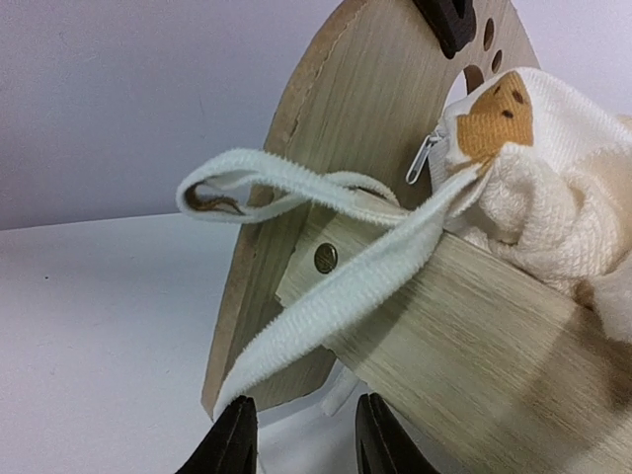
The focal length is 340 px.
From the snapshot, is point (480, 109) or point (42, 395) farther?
point (42, 395)

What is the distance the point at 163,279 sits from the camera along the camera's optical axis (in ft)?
1.019

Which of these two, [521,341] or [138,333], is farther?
[138,333]

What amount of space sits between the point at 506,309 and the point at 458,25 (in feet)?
0.358

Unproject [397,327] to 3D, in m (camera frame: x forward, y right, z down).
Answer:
(0.092, 0.025, 0.025)

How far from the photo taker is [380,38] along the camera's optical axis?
98 millimetres

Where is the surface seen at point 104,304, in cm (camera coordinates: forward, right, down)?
(25.1, -17.5, 5.7)

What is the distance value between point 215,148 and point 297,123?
1.452ft

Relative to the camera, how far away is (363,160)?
119mm

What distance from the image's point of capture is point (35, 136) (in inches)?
11.77

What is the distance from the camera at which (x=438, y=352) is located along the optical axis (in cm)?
8.4

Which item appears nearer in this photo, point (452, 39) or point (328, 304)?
point (328, 304)

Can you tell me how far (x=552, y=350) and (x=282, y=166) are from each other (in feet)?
0.267

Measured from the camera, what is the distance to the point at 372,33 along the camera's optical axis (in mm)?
95

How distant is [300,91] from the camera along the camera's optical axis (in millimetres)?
94

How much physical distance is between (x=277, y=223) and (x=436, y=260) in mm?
53

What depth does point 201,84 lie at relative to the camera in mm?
436

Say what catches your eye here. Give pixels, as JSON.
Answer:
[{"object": "cushion tie", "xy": [326, 297]}]
